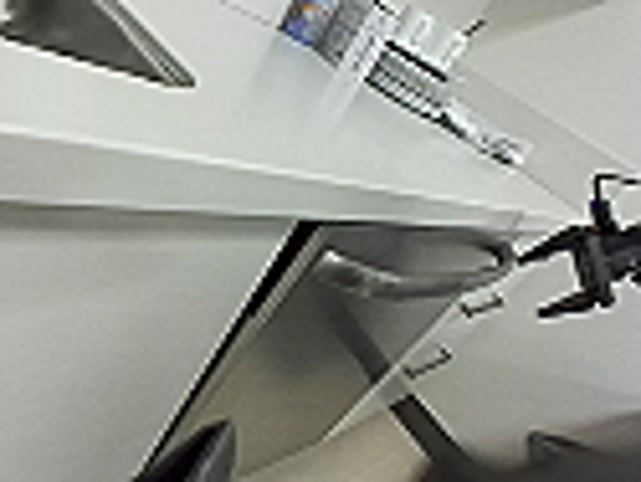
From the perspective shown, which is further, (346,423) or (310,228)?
(346,423)

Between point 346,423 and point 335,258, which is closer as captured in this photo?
point 335,258

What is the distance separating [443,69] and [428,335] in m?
0.62

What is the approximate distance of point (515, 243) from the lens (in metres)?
0.96

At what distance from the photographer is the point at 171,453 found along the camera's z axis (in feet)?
0.36

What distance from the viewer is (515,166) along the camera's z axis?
1348 millimetres

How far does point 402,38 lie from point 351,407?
0.90m

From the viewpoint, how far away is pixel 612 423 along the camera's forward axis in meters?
1.27

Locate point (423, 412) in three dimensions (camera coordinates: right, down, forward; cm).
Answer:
(33.9, 57.3, 156.9)

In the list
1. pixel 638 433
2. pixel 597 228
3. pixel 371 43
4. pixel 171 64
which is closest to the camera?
pixel 171 64

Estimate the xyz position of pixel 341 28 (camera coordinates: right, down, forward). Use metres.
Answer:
(0.043, -0.460, 1.009)

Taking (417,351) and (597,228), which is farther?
(417,351)

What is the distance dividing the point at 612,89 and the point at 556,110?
5.21 inches

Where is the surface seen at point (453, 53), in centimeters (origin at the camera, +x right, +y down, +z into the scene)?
(31.4, -44.4, 112.0)

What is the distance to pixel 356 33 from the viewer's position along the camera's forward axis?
3.223 ft

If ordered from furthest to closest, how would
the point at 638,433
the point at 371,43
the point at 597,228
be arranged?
the point at 638,433
the point at 371,43
the point at 597,228

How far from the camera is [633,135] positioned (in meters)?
1.22

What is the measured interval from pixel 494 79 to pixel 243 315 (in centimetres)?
120.8

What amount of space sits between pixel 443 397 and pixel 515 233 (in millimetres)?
829

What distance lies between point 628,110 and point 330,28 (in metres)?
0.79

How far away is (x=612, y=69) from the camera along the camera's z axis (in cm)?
123.6

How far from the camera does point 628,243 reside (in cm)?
66.8

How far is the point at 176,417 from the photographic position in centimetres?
59.5
